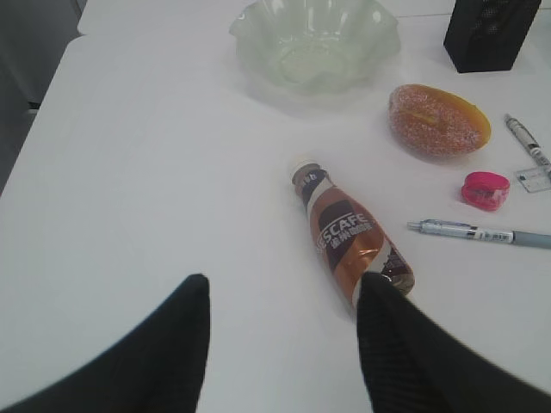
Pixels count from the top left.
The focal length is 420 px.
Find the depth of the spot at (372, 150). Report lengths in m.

0.484 meters.

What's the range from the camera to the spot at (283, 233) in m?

The camera is 0.419 meters from the spot at (283, 233).

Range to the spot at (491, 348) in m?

Approximately 0.345 meters.

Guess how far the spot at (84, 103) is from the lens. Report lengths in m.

Maybe 0.552 meters.

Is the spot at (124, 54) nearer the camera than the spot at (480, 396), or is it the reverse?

The spot at (480, 396), it seems.

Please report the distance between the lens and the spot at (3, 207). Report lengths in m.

Looks like 0.450 meters.

